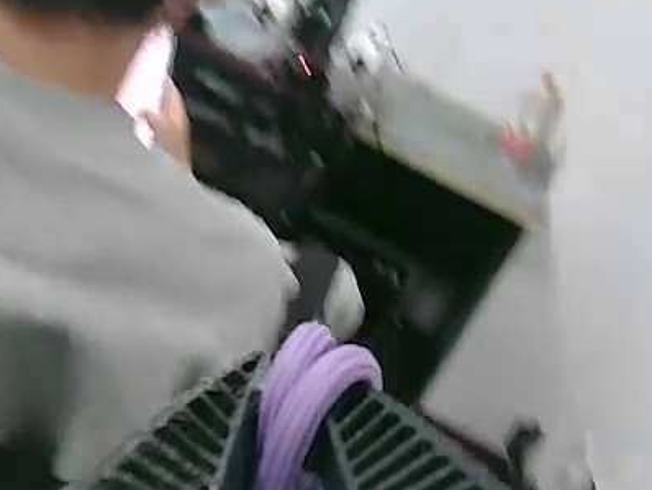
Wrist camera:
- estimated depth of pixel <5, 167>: 47.8 cm
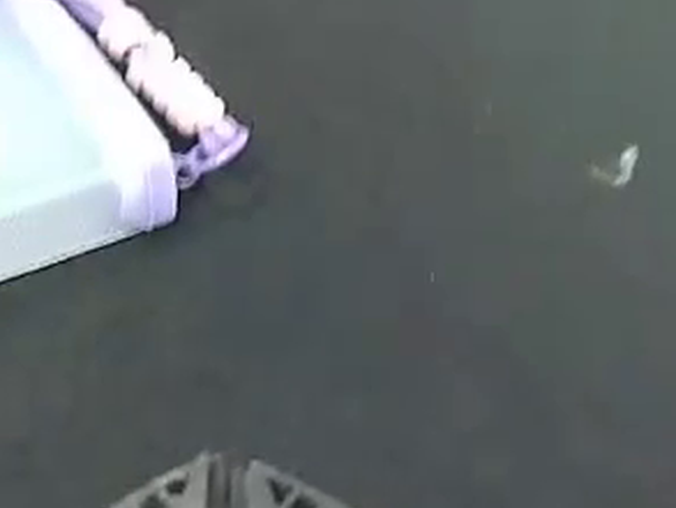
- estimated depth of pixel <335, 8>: 39.9 cm
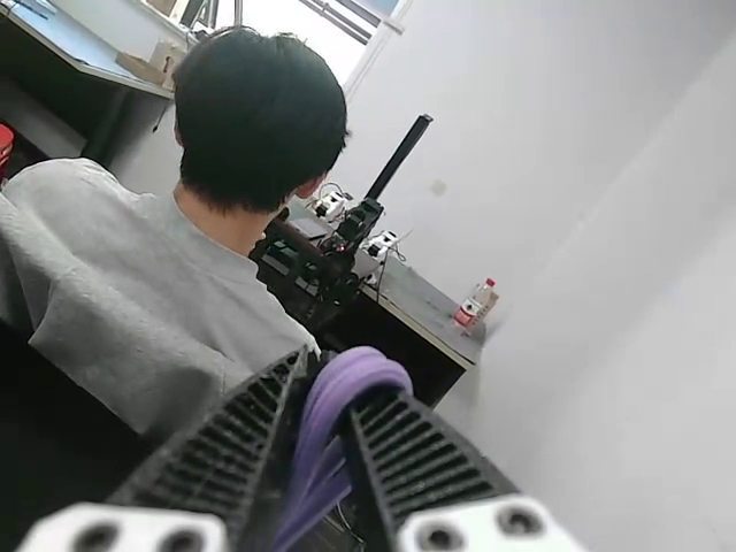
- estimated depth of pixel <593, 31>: 203.1 cm
